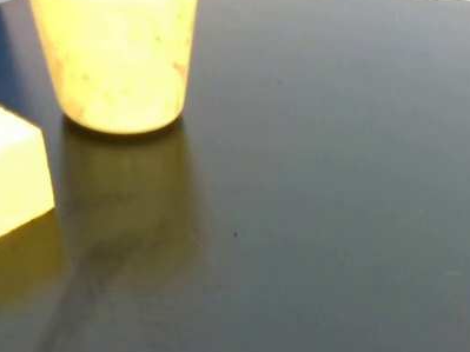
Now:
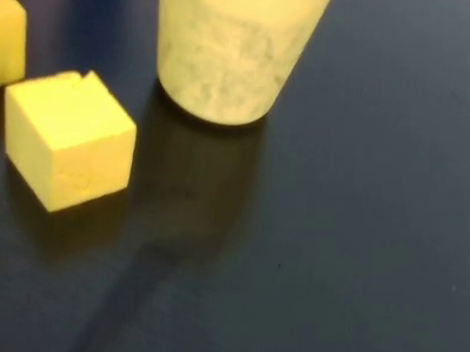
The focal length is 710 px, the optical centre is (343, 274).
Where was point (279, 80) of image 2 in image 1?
[179, 68]
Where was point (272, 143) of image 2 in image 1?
[196, 133]
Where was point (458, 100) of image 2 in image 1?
[371, 55]
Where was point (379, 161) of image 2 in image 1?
[311, 121]
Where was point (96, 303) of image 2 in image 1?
[51, 311]
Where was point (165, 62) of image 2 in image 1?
[62, 87]
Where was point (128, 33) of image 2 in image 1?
[20, 82]
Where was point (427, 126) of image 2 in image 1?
[348, 82]
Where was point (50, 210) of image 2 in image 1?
out of view
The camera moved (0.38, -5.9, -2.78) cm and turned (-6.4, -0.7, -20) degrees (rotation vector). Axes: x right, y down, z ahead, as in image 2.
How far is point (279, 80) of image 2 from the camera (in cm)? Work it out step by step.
In image 1: (179, 68)
Lens distortion: small
Without the rotation = (179, 68) rotated by (6.4, 0.7, 20) degrees = (279, -64)
Parallax in y = -64 - 80 = -144 px
Pixels from centre = -64 - 274 = -338 px
Depth = (focal length × move down - pixels from centre × move ahead) / parallax = (710 × (-5.9) - (-338) × (-2.78)) / (-144) = (-4189 - 939.64) / (-144) = -5128.64 / (-144) = 35.6 cm
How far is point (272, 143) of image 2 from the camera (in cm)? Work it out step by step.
In image 1: (196, 133)
Lens distortion: small
Without the rotation = (196, 133) rotated by (6.4, 0.7, 20) degrees = (273, 8)
Parallax in y = 8 - 143 = -135 px
Pixels from centre = 8 - 274 = -266 px
Depth = (focal length × move down - pixels from centre × move ahead) / parallax = (710 × (-5.9) - (-266) × (-2.78)) / (-135) = (-4189 - 739.48) / (-135) = -4928.48 / (-135) = 36.5 cm
